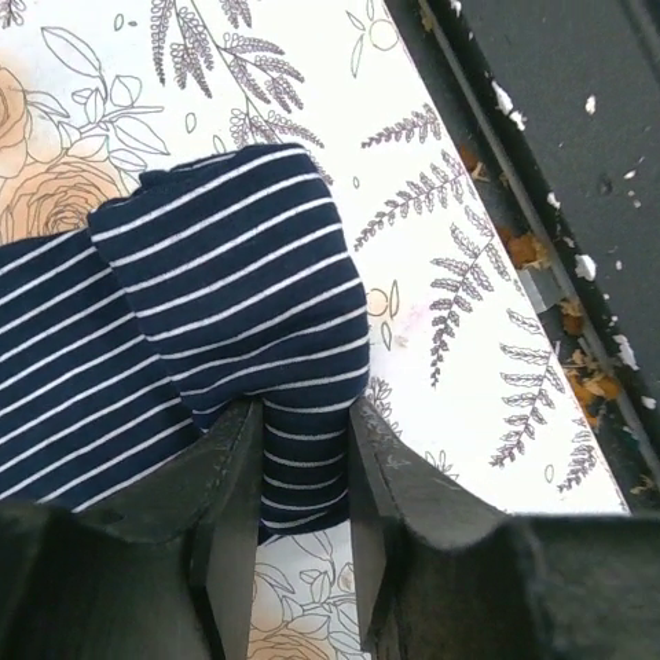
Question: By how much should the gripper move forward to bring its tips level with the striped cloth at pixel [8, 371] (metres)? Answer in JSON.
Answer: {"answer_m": 0.011}

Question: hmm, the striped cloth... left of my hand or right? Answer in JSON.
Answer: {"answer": "left"}

